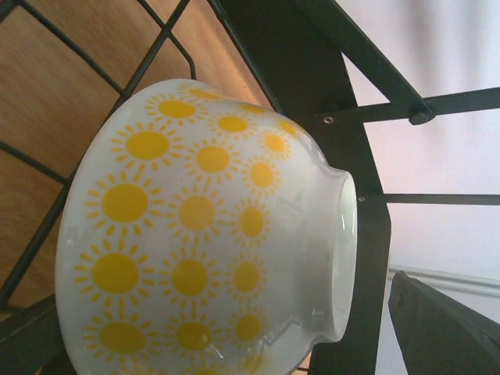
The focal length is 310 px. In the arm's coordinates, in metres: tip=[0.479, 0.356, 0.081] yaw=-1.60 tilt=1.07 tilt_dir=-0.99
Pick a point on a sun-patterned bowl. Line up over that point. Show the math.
Sun-patterned bowl: at (205, 261)
Where the gripper would land: (126, 270)
Error right in the image ~ -0.031 m, ignoring height (the point only appears right of the landing spot because of the viewpoint)
Error up in the image ~ 0.015 m
Image right, in the arm's axes = (cos(yaw), sin(yaw)) = (cos(-1.60), sin(-1.60)) = (-0.029, -1.000)
Image up, in the arm's axes = (-sin(yaw), cos(yaw)) = (1.000, -0.029)
Move = error right * image right + error up * image up = -0.031 * (-0.029, -1.000) + 0.015 * (1.000, -0.029) = (0.016, 0.031) m
New position = tip + move = (0.479, 0.356) + (0.016, 0.031) = (0.495, 0.387) m
Distance to move = sqrt(0.016**2 + 0.031**2) = 0.035 m
Lined up before moving (within 0.02 m)? 0.035 >= 0.02, so no
